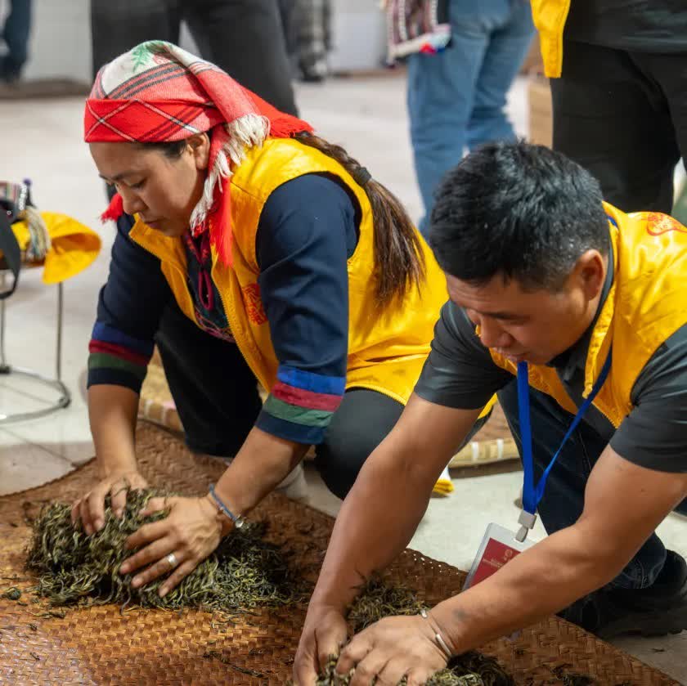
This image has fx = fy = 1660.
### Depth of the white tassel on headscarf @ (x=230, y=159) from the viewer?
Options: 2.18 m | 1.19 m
2.18 m

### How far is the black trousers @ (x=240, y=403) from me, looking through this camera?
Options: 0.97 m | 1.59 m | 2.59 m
2.59 m

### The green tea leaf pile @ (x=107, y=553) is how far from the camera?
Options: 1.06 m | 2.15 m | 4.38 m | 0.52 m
2.15 m

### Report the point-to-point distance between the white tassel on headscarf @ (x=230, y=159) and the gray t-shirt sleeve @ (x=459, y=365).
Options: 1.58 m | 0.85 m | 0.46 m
0.46 m

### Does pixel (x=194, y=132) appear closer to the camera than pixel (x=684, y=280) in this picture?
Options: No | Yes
No

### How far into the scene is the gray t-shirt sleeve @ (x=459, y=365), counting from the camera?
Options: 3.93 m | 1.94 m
1.94 m

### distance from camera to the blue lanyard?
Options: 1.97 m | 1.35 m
1.97 m

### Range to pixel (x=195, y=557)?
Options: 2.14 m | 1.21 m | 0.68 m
2.14 m

